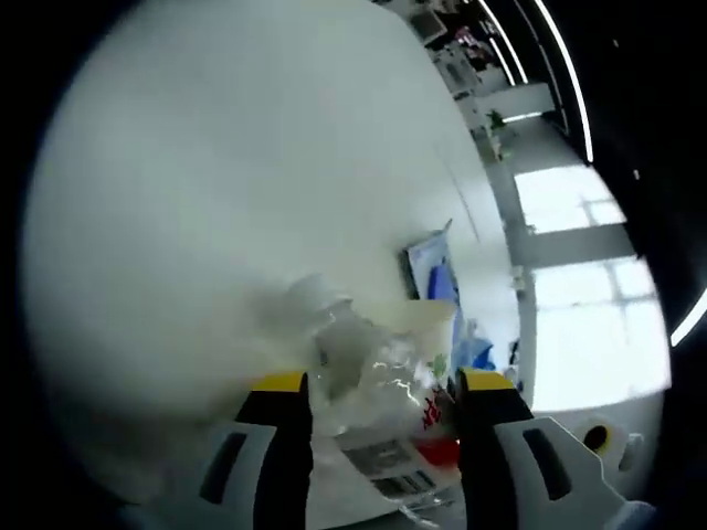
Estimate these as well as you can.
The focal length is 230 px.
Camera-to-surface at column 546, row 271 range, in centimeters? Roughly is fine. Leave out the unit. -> 239
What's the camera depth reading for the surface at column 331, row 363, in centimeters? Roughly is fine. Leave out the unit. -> 13
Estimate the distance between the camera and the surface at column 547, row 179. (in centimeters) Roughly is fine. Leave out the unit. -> 310
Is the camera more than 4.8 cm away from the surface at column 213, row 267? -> Yes
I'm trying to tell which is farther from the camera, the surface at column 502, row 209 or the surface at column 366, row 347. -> surface at column 502, row 209
